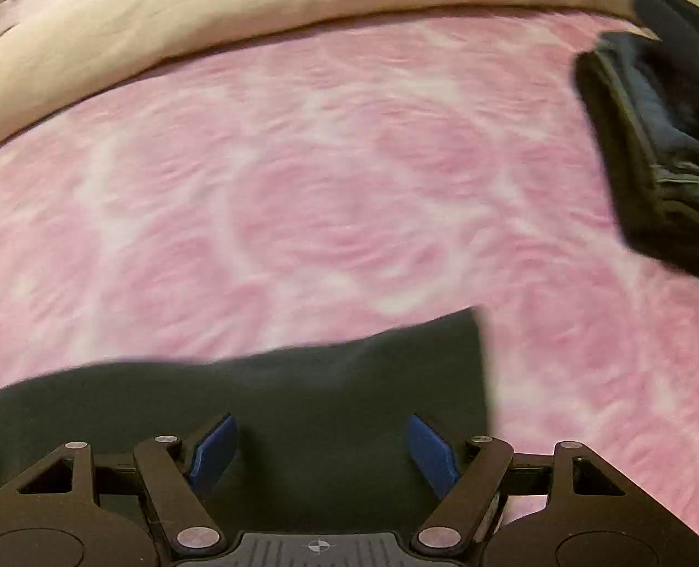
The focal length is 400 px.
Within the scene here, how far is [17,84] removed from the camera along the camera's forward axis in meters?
0.32

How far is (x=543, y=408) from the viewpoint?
206mm

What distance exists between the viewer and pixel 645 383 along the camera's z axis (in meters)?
0.21

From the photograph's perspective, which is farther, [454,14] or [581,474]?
[454,14]

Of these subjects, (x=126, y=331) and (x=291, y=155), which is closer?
(x=126, y=331)

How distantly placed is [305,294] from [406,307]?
0.06 meters

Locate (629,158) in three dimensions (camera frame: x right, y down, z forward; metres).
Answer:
(0.242, -0.112, 0.281)

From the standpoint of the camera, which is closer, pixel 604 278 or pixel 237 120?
pixel 604 278

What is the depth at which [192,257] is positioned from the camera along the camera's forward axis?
262mm

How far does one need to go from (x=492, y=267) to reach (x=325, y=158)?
5.80 inches

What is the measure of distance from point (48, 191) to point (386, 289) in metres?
0.33

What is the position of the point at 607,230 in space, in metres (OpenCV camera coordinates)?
(0.201, -0.045, 0.270)

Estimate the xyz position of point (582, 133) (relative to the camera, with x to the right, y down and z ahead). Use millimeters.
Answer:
(226, -148, 329)

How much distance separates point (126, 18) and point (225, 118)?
8.19 inches

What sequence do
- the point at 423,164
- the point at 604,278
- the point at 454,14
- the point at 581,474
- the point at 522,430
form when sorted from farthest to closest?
the point at 454,14, the point at 423,164, the point at 604,278, the point at 522,430, the point at 581,474

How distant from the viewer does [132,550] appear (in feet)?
0.15

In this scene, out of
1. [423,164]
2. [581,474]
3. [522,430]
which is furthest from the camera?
[423,164]

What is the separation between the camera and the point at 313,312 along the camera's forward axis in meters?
0.24

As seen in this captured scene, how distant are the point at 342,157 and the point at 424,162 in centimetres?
6.2

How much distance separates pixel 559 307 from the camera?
23.8 centimetres

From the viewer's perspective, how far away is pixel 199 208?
28.4 centimetres

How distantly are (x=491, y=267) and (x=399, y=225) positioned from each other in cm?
6.7

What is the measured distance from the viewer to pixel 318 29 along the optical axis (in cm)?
41.5
